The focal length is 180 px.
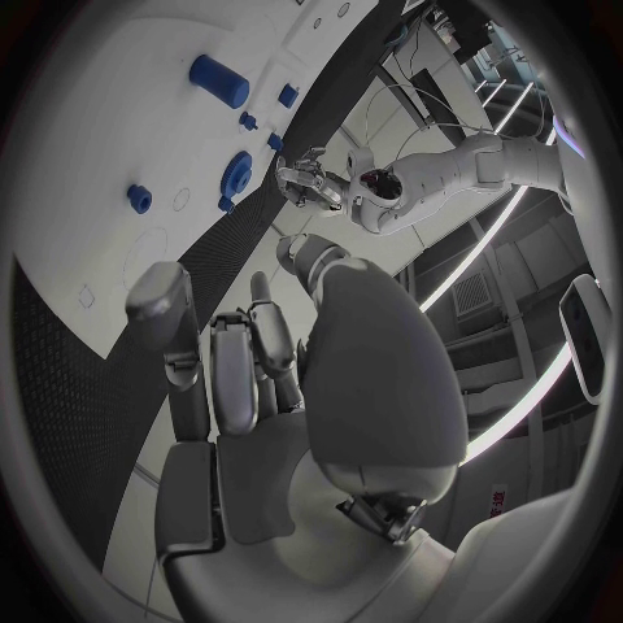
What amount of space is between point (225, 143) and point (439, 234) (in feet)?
5.54

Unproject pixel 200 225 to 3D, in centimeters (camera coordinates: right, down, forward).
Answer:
(-15.3, -10.0, 21.6)

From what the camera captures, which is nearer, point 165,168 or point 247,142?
point 165,168

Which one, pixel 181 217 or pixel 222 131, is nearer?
pixel 222 131

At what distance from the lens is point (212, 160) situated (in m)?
0.15

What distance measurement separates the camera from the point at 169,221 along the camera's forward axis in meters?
0.14

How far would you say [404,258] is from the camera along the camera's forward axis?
1.39 meters

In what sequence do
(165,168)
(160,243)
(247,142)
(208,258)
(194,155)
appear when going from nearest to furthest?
1. (165,168)
2. (194,155)
3. (160,243)
4. (247,142)
5. (208,258)

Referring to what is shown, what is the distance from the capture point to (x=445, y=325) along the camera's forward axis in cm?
218.5

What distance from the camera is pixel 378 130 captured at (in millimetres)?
960

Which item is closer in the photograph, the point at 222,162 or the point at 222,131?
the point at 222,131

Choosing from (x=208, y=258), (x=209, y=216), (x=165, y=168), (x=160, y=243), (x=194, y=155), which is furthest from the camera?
(x=208, y=258)

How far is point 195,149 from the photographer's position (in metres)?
0.12

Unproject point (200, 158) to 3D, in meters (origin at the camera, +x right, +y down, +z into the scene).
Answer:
(-0.107, -0.124, 0.133)

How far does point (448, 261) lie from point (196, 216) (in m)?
3.42

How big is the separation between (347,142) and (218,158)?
50.19 inches

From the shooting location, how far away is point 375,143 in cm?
101.7

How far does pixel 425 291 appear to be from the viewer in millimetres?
2589

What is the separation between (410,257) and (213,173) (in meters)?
1.60

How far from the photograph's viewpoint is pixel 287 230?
4.581 ft

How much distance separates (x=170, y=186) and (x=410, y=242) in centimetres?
163.4

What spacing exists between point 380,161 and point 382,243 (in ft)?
1.76

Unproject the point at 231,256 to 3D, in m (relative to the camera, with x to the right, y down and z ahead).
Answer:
(-0.259, -0.154, 0.571)
